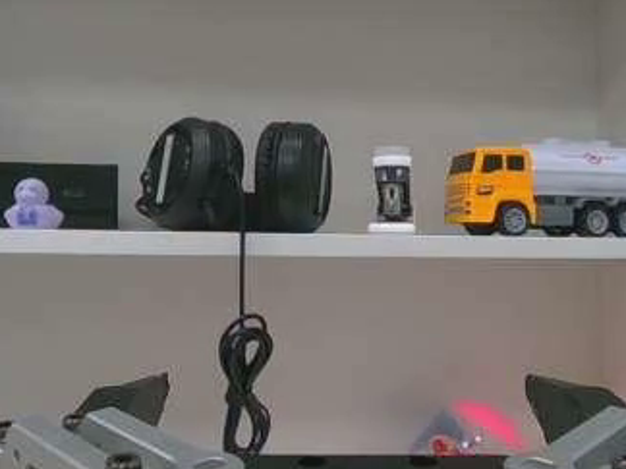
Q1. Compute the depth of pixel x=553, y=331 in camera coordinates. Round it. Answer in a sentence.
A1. The range from the camera to pixel x=553, y=331 is 88 cm.

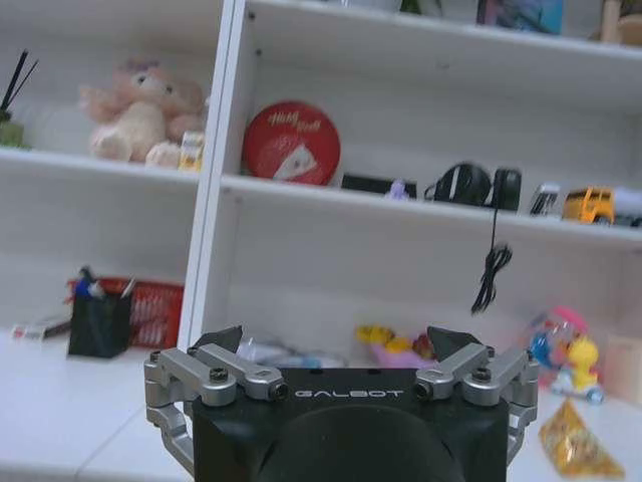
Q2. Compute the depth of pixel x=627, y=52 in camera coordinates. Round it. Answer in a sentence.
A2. The range from the camera to pixel x=627, y=52 is 71 cm.

